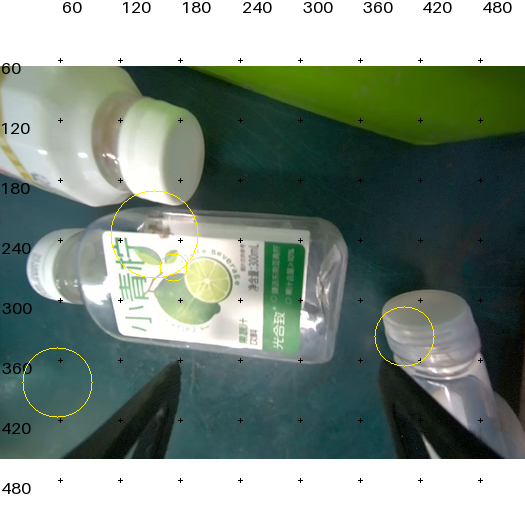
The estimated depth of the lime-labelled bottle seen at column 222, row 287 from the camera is 4.4 inches.
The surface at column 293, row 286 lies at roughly 4.2 inches from the camera.
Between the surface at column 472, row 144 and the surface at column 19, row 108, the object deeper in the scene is the surface at column 472, row 144.
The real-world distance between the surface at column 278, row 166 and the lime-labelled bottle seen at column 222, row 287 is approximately 2.7 inches.
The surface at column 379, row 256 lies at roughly 5.0 inches from the camera.
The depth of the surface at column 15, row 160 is 3.5 inches.
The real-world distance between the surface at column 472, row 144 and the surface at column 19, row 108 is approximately 7.5 inches.
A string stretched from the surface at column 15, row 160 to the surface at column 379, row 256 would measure 6.8 inches.
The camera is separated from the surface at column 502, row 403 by 4.3 inches.
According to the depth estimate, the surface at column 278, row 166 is 4.8 inches from the camera.
